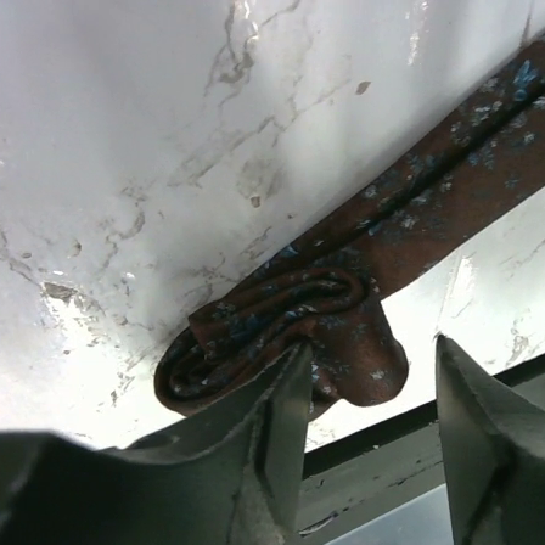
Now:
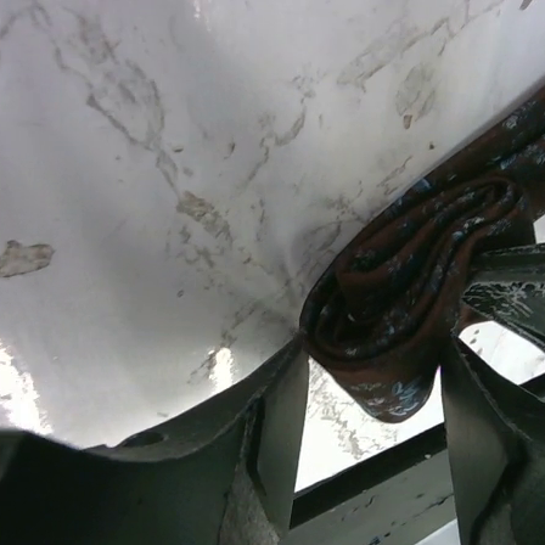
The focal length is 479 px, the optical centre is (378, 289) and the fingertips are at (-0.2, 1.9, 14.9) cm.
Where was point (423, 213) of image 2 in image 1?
[291, 280]
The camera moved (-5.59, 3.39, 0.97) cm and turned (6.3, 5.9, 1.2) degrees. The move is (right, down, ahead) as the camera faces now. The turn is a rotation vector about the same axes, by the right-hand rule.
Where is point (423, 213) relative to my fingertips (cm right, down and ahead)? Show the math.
Same point in image 1: (291, 280)
Lens distortion: small
Without the rotation = (291, 280) rotated by (-6.3, -5.9, -1.2) degrees = (239, 336)
Parallax in x = 239 - 423 = -184 px
Pixels from centre = 239 - 378 = -139 px
Depth = (focal length · move right - pixels from centre · move ahead) / parallax = (479 · (-5.59) - (-139) · 0.97) / (-184) = (-2677.61 - (-134.83)) / (-184) = -2542.78 / (-184) = 13.8 cm
Right of the camera = (x - centre x) · depth / focal length = (423 - 378) · 13.8 / 479 = 1.3 cm
Down from the camera = (y - centre y) · depth / focal length = (213 - 289) · 13.8 / 479 = -2.2 cm
From the fingertips = (right, down, depth) - fingertips = (1.3, -2.2, 13.8) - (-0.2, 1.9, 14.9) = (1.5, -4.1, -1.1) cm
Is that point where the fingertips would close? no
